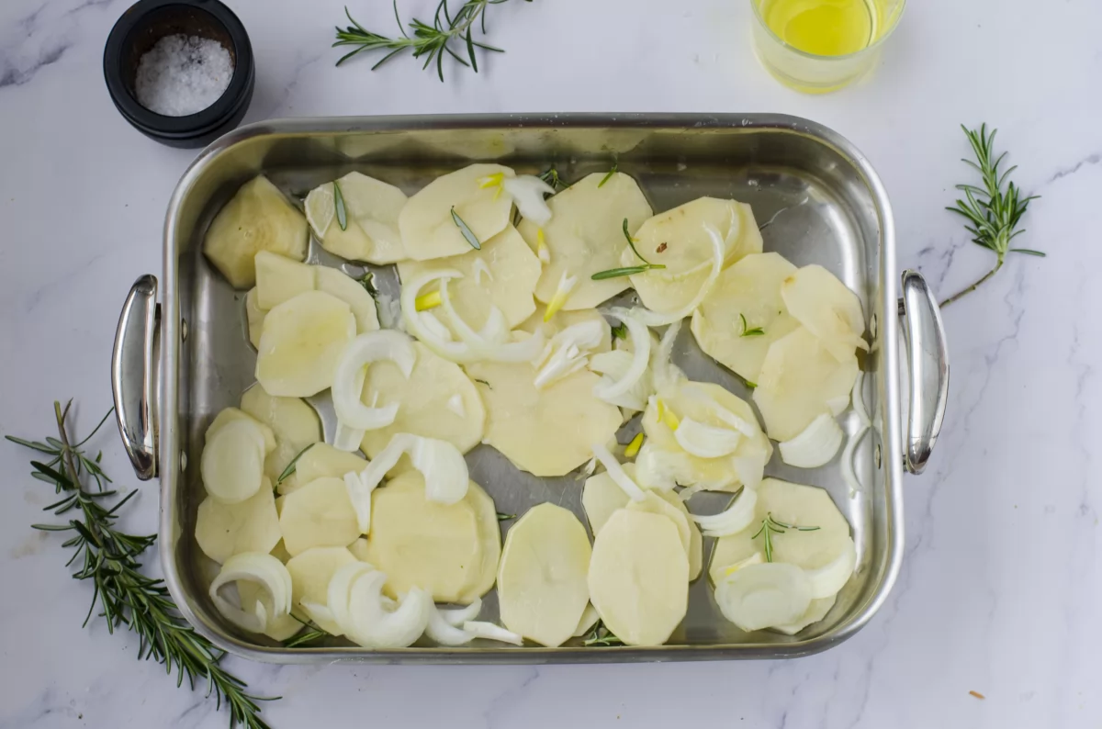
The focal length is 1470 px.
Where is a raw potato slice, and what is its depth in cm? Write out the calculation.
Location: (544, 418)
Edges: (467, 372), (607, 441)
Span in the image = √((607 - 467)² + (441 - 372)²) = 156 px
Real span ≈ 7.6 cm
Distance = focal length × real span / span in the image = 1470 × 7.6 / 156 = 71.6 cm
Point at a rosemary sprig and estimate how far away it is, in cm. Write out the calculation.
Location: (990, 206)
Edges: (985, 125), (992, 274)
Span in the image = √((992 - 985)² + (274 - 125)²) = 149 px
Real span ≈ 7.6 cm
Distance = focal length × real span / span in the image = 1470 × 7.6 / 149 = 75.0 cm
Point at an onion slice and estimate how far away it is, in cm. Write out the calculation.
Location: (764, 595)
Edges: (716, 601), (810, 589)
Span in the image = √((810 - 716)² + (601 - 589)²) = 95 px
Real span ≈ 4.5 cm
Distance = focal length × real span / span in the image = 1470 × 4.5 / 95 = 69.6 cm
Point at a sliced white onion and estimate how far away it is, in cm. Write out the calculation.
Location: (357, 375)
Edges: (346, 426), (390, 330)
Span in the image = √((390 - 346)² + (426 - 330)²) = 106 px
Real span ≈ 5.2 cm
Distance = focal length × real span / span in the image = 1470 × 5.2 / 106 = 72.1 cm
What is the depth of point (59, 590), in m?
0.724
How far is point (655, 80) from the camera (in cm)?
75.7
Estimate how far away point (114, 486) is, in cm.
72.8
